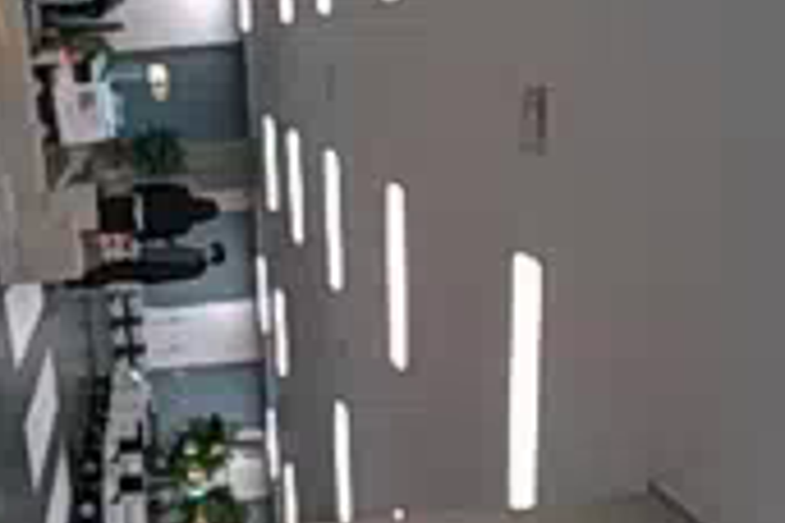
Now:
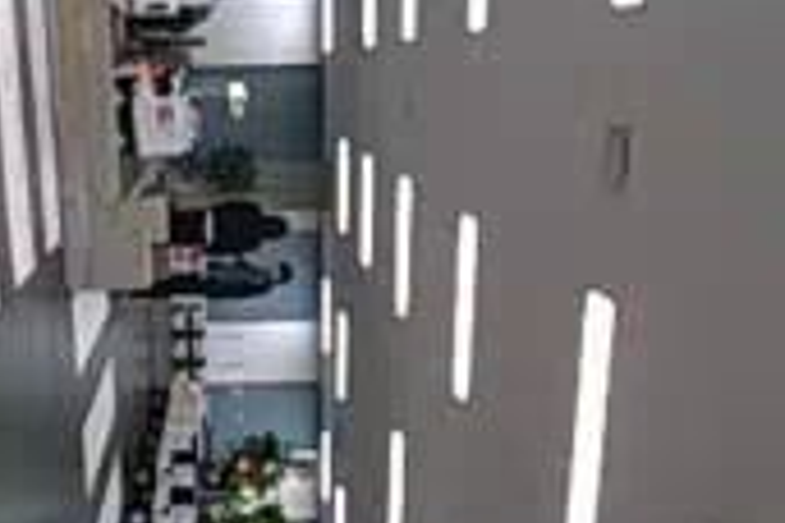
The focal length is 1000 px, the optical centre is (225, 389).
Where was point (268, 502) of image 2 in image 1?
[217, 483]
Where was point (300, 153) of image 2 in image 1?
[225, 133]
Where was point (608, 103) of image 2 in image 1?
[522, 65]
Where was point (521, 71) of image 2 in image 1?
[438, 40]
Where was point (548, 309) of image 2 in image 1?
[479, 273]
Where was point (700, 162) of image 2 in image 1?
[613, 119]
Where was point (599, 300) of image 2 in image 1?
[526, 262]
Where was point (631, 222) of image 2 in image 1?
[551, 182]
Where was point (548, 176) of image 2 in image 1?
[469, 141]
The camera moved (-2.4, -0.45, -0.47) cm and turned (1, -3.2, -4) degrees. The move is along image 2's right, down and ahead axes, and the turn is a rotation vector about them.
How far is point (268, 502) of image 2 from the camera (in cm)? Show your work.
Same point in image 1: (217, 483)
Lens distortion: small
Corrected for the turn = (217, 483) rotated by (-1, 3.2, 4) degrees = (266, 502)
Parallax in x = 266 - 268 = -2 px, too small to triangulate
Depth ≈ 1107.8 cm
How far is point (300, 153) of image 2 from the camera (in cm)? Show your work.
Same point in image 1: (225, 133)
Lens distortion: small
Corrected for the turn = (225, 133) rotated by (-1, 3.2, 4) degrees = (298, 154)
Parallax in x = 298 - 300 = -2 px, too small to triangulate
Depth ≈ 1289.4 cm
